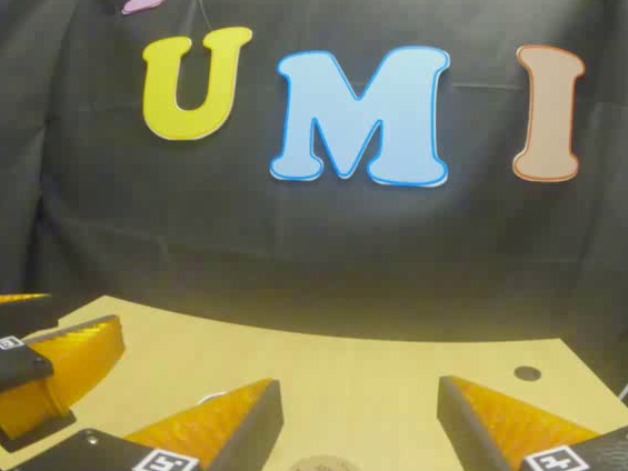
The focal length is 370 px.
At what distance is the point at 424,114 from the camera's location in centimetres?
59.4

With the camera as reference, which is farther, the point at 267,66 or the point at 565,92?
the point at 267,66

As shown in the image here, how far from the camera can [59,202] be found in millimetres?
879

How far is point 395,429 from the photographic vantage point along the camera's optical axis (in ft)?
1.42

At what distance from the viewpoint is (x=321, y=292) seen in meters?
0.73

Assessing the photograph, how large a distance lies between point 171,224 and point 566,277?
34.01 inches

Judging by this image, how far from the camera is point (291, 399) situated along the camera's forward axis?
1.682 ft

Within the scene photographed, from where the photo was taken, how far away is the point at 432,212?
2.064 feet

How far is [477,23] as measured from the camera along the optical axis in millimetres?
536

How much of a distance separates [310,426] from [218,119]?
0.68 metres

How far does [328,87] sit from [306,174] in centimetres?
20.2

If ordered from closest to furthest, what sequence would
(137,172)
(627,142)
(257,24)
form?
(627,142), (257,24), (137,172)

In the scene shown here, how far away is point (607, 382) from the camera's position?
55.2 cm

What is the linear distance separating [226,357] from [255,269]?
226 millimetres

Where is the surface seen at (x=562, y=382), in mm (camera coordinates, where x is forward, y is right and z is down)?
(473, 427, 310)

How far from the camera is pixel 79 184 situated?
2.772ft

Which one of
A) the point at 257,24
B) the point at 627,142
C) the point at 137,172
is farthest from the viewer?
the point at 137,172

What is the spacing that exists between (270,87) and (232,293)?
0.51 m

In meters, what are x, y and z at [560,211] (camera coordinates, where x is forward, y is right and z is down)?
(0.554, 0.457, -0.046)

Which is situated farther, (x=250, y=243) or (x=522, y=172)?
(x=250, y=243)

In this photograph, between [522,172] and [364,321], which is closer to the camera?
[522,172]

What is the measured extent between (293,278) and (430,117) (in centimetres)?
45.0

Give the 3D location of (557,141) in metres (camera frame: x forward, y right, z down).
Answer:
(0.522, 0.438, -0.193)
